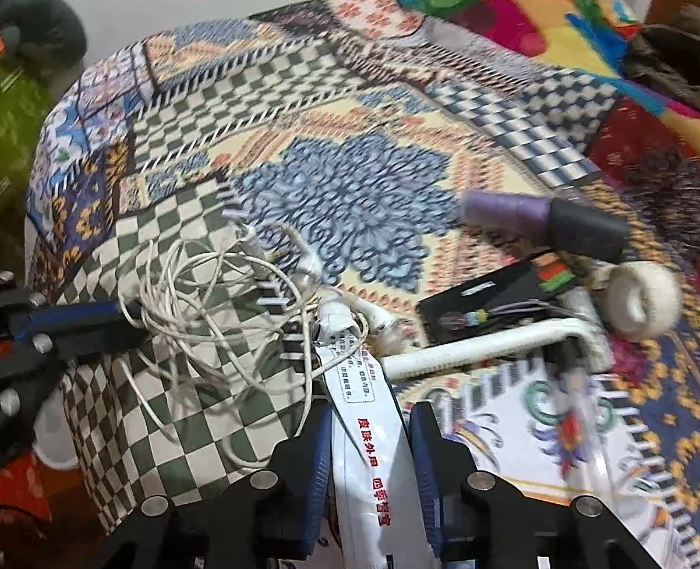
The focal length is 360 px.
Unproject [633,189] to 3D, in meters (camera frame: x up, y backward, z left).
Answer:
(0.096, -0.244, -0.255)

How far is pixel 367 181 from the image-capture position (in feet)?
0.66

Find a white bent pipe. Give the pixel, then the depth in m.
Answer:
[487, 344], 0.129 m

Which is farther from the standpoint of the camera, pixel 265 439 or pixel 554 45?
pixel 554 45

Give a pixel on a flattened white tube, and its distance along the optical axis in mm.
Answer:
(368, 451), 101 mm

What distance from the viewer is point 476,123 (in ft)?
0.77

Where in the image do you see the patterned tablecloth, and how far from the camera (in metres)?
(283, 131), 0.239 metres

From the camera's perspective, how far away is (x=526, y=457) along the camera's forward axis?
11.6 centimetres

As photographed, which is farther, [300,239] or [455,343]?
[300,239]

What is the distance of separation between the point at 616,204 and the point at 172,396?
28.0 centimetres

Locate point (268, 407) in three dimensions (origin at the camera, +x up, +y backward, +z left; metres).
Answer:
(-0.048, -0.133, 0.033)

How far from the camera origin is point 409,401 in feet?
0.43

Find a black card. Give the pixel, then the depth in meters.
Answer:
(487, 302), 0.143 meters

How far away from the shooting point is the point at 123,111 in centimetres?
26.8

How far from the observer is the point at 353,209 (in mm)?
188

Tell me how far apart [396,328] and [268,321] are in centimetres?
5.5

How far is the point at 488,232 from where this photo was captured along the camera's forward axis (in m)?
0.18

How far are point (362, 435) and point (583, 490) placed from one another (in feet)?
0.32

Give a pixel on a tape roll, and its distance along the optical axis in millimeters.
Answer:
(642,293), 122 millimeters

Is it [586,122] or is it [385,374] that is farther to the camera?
[586,122]

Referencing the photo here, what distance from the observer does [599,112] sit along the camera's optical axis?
254 millimetres

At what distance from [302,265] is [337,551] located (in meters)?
0.12
